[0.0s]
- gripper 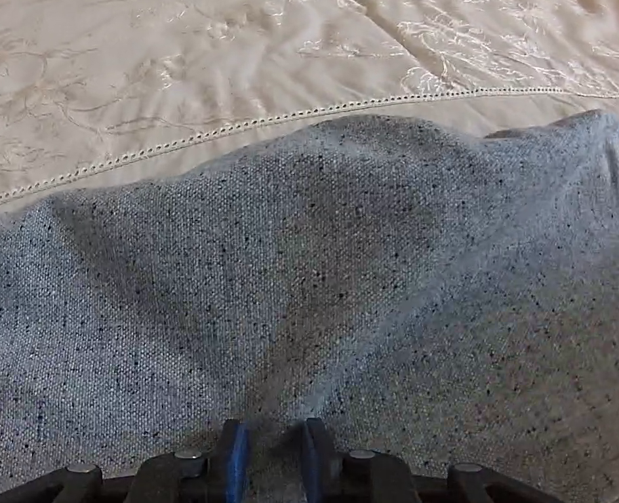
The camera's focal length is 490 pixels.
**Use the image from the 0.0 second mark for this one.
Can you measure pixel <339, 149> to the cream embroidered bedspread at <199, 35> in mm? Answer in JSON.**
{"answer_mm": 250}

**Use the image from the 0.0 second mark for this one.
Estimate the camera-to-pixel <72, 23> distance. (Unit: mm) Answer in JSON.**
{"answer_mm": 393}

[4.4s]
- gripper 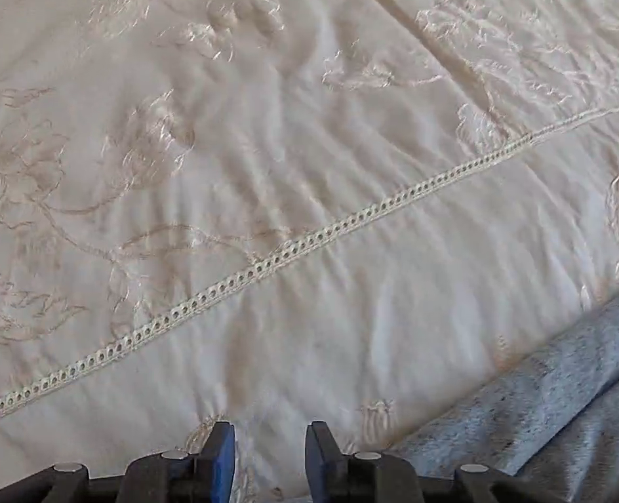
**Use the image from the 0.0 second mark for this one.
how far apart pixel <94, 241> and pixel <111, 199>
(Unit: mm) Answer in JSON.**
{"answer_mm": 16}

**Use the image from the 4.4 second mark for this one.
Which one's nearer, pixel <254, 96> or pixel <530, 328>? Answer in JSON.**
{"answer": "pixel <530, 328>"}

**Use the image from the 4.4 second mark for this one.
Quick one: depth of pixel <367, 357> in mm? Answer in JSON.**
{"answer_mm": 195}

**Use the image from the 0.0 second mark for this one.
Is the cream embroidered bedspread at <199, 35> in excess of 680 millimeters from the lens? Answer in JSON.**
{"answer": false}

